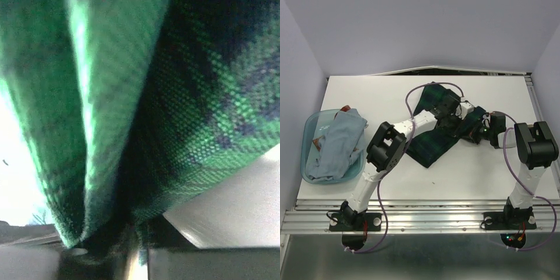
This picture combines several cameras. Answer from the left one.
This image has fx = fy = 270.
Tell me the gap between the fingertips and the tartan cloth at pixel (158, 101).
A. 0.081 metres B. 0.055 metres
A
